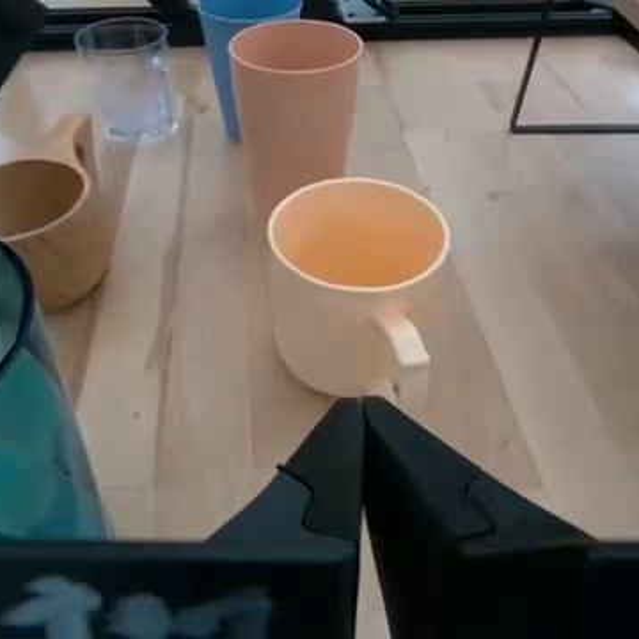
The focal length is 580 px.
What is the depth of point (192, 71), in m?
0.598
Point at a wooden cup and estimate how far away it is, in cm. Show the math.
Pixel: (34, 201)
Opposite edges: (12, 161), (90, 290)
Apparent size = sqrt((90 - 12)^2 + (290 - 161)^2) = 151 px
Physical size: about 9.8 cm
Depth = focal length * physical size / apparent size = 580 * 9.8 / 151 = 37.6 cm
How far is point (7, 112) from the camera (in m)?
0.537
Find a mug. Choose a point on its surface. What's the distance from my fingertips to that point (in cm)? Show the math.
Where the fingertips would meet: pixel (358, 420), depth: about 10.9 cm
Mug: pixel (357, 231), depth: about 31.0 cm
Forward = object depth - fingertip depth = 31.0 - 10.9 = 20.1 cm
Right of the fingertips: about 1.9 cm
Down from the fingertips: about -6.8 cm
Total distance = sqrt(forward^2 + right^2 + down^2) = sqrt(20.1^2 + 1.9^2 + (-6.8)^2) = 21.3 cm
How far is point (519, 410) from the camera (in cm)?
30.8
